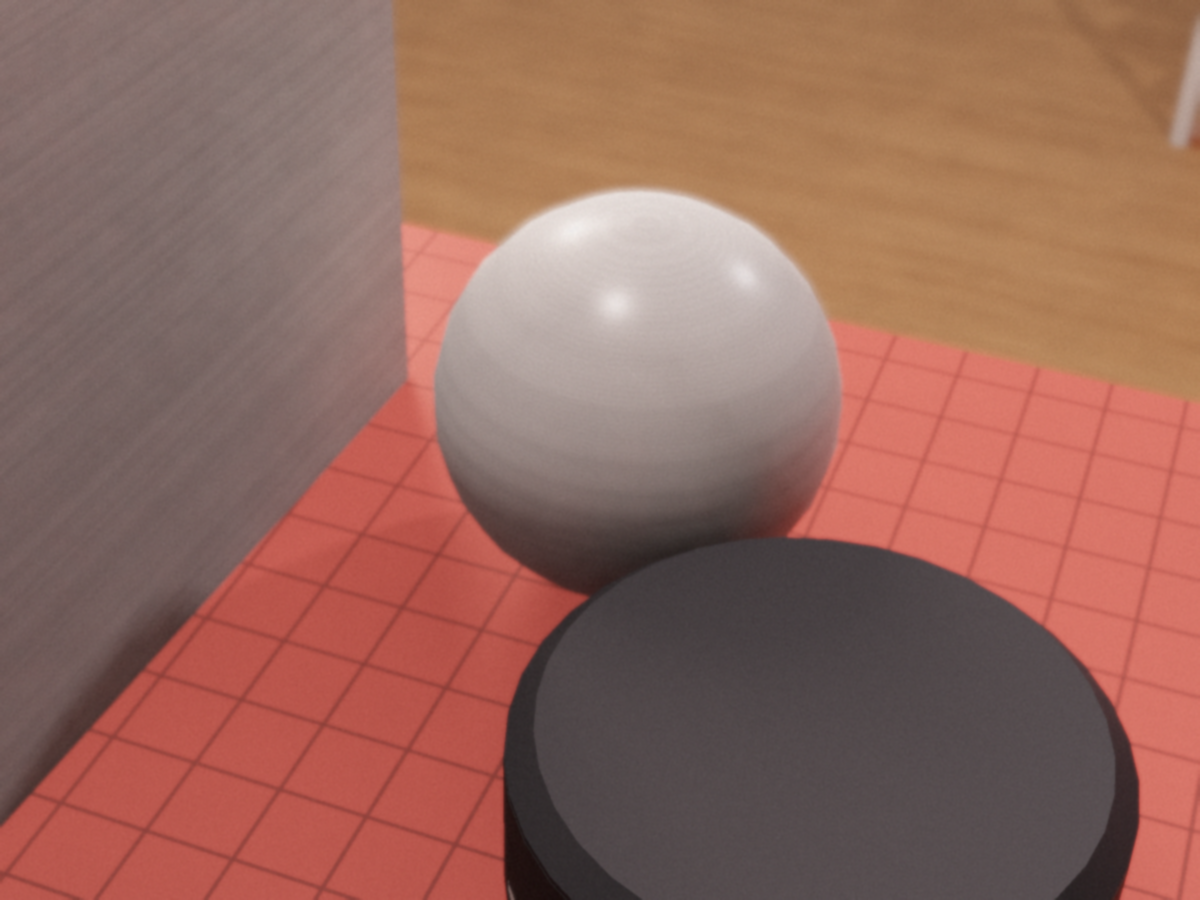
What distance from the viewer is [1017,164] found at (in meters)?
2.014

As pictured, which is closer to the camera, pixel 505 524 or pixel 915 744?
pixel 915 744

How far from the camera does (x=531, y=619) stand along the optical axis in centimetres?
32.5

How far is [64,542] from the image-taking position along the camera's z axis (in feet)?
0.926

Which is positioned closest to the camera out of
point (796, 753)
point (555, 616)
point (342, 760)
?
point (796, 753)

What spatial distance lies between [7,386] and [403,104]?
6.114ft

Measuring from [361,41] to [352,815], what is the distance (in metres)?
0.127

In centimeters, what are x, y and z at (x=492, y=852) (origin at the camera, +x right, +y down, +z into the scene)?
(-1.6, 5.9, 28.6)

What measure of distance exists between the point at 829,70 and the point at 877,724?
6.479ft

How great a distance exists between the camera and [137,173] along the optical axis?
0.274 metres

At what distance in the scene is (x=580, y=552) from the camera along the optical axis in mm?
298

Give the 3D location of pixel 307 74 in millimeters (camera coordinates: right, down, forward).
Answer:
(-46, -60, 310)

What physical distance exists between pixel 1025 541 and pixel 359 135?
136 mm

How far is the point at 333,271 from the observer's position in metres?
0.337

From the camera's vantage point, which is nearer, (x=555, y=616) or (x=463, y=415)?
(x=463, y=415)

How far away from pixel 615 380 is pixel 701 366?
0.042ft

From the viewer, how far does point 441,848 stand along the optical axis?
28.7 centimetres

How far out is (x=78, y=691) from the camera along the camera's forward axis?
0.297 m

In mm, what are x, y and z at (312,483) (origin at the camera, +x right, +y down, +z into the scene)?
(-52, 6, 352)

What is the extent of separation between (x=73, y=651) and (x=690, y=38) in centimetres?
200.1

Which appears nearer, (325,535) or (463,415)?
(463,415)

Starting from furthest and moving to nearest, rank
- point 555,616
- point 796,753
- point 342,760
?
1. point 555,616
2. point 342,760
3. point 796,753

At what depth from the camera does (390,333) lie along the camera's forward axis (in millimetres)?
365
